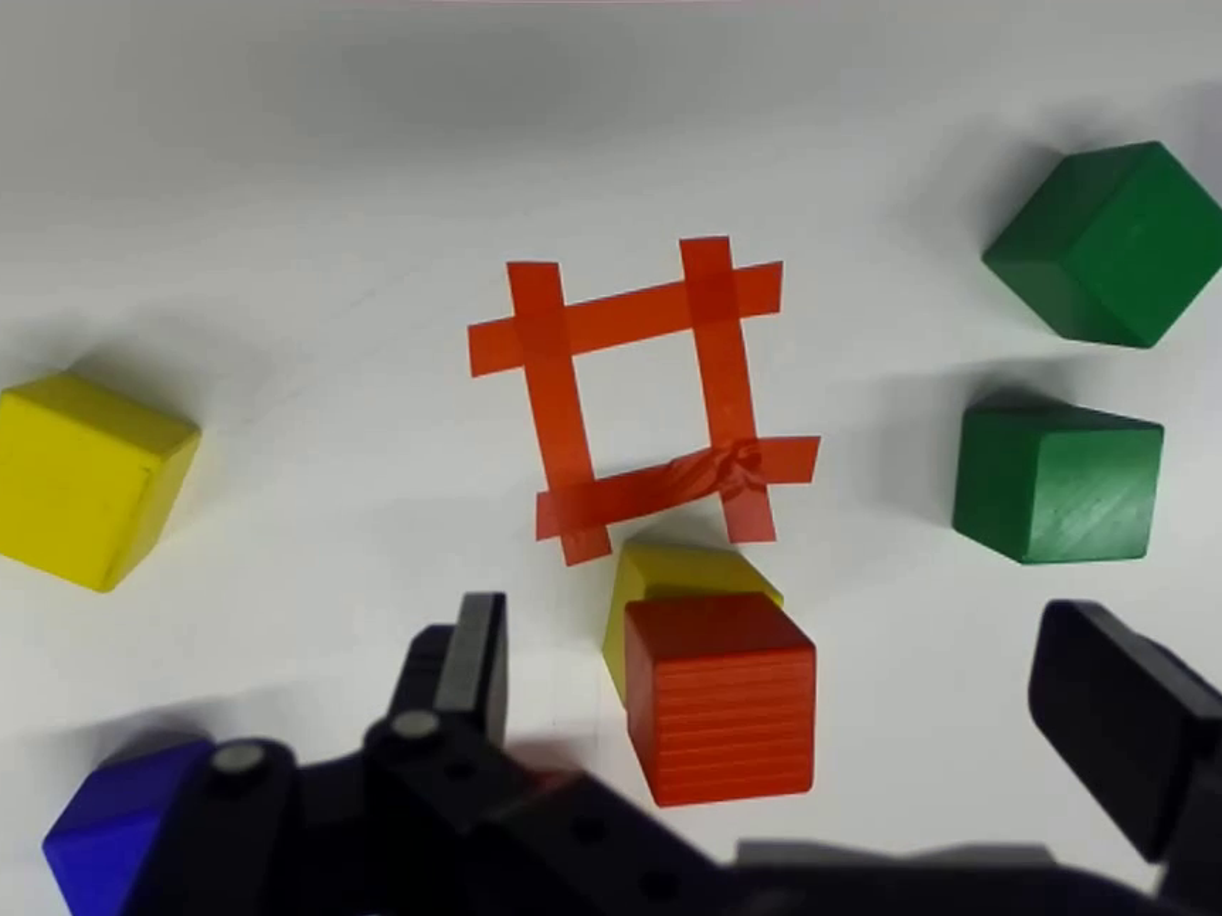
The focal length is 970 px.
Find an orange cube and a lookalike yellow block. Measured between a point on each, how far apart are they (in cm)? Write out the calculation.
Orange cube: pixel (720, 657), depth ≈ 28.0 cm
Lookalike yellow block: pixel (84, 455), depth ≈ 29.2 cm
Offset across the image ≈ 19.9 cm
Depth offset = 29.2 - 28.0 = 1.2 cm
Total distance = √(offset across the image² + depth offset²) = √(19.9² + 1.2²) = 19.9 cm
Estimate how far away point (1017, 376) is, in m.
0.381
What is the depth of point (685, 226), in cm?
35.0
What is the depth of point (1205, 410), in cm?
39.6
